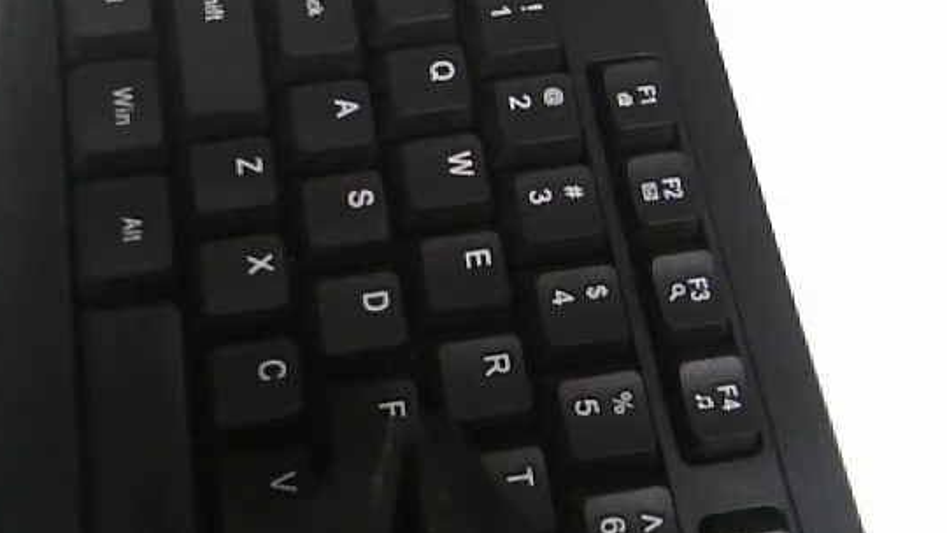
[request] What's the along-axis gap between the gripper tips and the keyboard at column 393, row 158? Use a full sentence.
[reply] Along where the gripper points, the separation between its tips and the keyboard at column 393, row 158 is 5.6 cm.
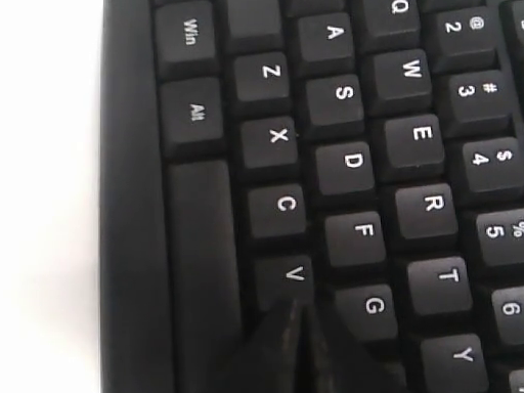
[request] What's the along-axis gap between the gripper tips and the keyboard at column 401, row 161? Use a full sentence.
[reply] Along where the gripper points, the separation between its tips and the keyboard at column 401, row 161 is 2.8 cm.
